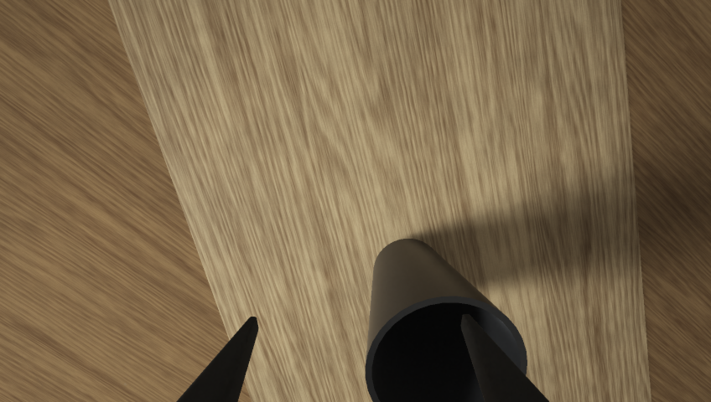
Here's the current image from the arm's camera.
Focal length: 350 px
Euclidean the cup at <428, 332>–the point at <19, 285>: 302 mm
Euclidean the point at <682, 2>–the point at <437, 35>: 161 mm
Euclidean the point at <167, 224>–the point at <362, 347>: 174 mm
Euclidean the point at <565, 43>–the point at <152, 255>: 325 mm
